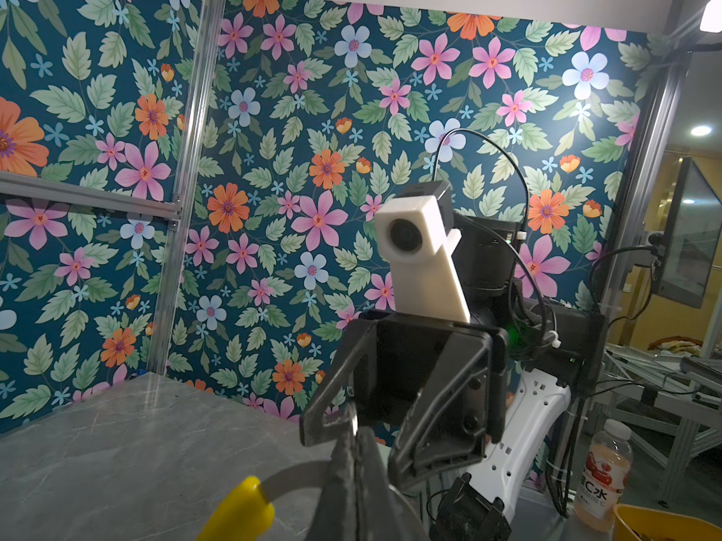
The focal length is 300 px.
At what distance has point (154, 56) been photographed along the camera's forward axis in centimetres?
64.1

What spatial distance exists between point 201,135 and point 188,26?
0.721 ft

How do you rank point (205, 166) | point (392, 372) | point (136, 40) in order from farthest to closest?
1. point (205, 166)
2. point (136, 40)
3. point (392, 372)

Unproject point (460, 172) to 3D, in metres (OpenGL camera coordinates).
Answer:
(0.219, 0.203, -0.675)

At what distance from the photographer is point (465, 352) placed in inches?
6.17

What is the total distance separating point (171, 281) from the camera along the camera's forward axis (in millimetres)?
798

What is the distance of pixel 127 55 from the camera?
58.9cm

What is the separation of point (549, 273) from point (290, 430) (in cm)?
66.0

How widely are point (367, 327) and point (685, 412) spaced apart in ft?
2.447

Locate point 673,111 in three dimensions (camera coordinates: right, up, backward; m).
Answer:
(0.595, 0.284, -0.585)

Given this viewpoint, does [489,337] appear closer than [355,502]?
No

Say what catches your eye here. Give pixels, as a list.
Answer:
- grey band (293, 478)

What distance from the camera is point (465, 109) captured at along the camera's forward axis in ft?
2.179

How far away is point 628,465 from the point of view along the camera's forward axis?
585mm

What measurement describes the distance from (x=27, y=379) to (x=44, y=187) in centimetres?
32.9

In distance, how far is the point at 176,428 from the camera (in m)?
0.601

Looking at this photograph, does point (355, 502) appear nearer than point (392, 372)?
Yes

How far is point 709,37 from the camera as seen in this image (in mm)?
520
